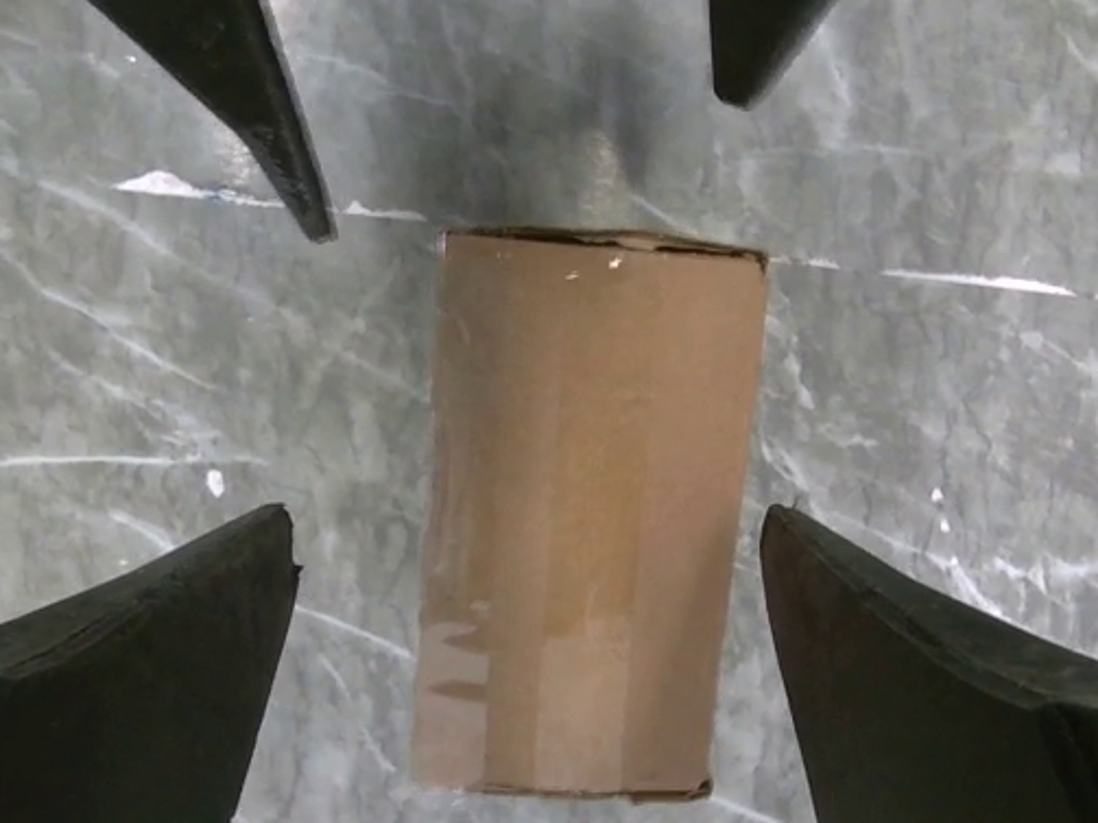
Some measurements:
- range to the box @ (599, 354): 6.1 in
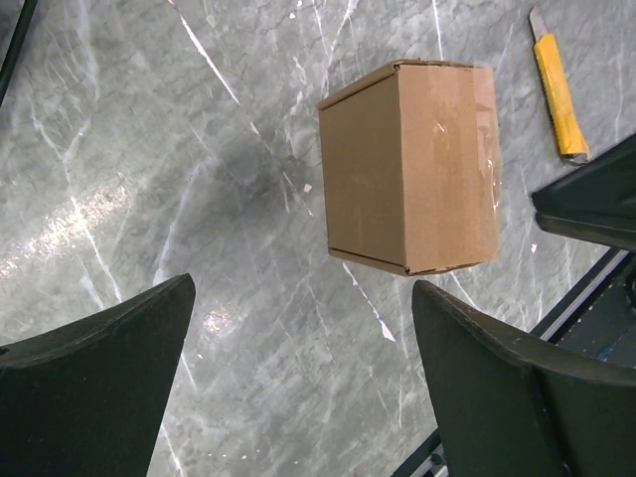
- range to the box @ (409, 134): 7.8 in
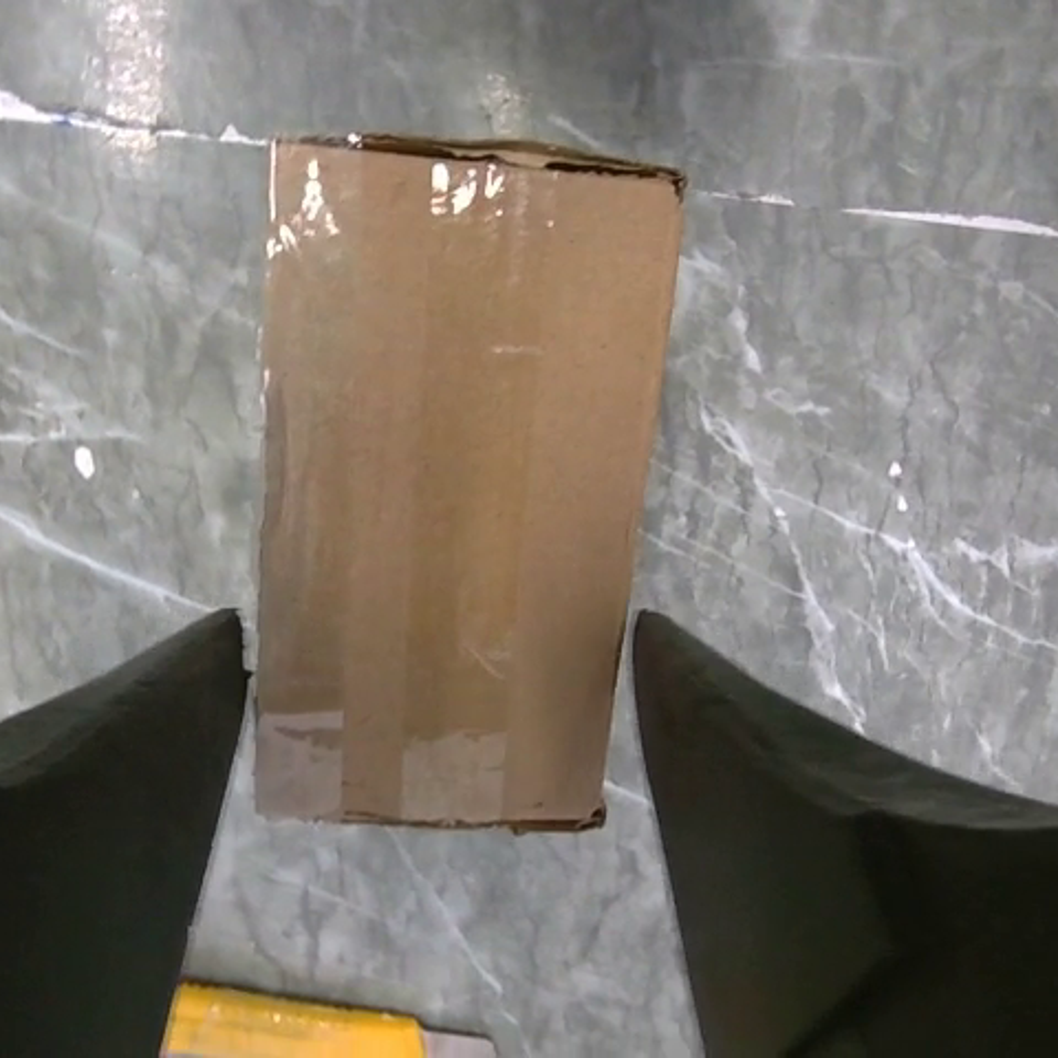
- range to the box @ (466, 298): 4.9 in
